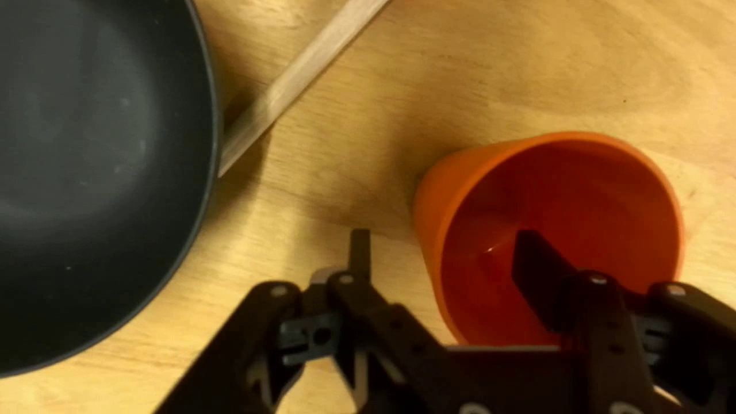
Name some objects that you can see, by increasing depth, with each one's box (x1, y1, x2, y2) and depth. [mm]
orange cup: [414, 132, 684, 346]; 160 mm
wooden stick: [218, 0, 390, 177]; 178 mm

